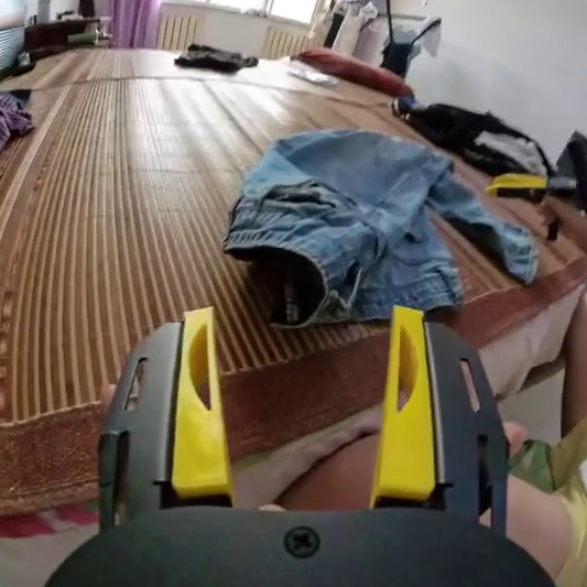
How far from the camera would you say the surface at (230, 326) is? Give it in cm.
27.2cm

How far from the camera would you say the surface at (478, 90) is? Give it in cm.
278.5cm

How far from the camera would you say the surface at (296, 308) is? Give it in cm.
28.3cm

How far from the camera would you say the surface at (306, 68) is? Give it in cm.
158.5cm

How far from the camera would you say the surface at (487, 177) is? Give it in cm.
101.3cm

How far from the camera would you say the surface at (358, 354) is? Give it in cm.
28.5cm

